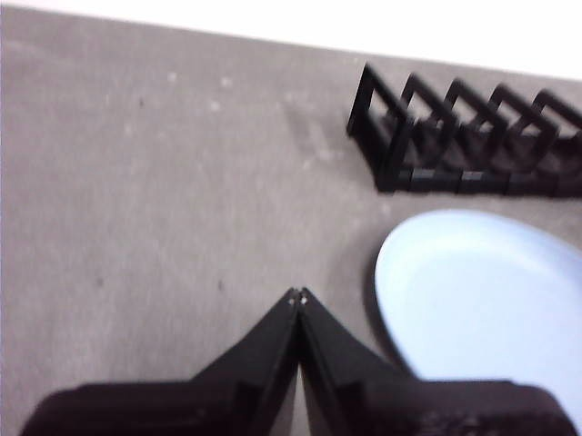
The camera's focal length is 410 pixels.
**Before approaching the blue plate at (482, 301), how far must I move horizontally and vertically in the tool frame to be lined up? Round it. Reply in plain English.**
To center the blue plate at (482, 301) on the tool axis, the gripper moves 0.13 metres right and 0.09 metres down.

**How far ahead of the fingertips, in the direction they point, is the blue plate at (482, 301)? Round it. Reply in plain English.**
The along-axis distance from the fingertips to the blue plate at (482, 301) works out to 0.15 metres.

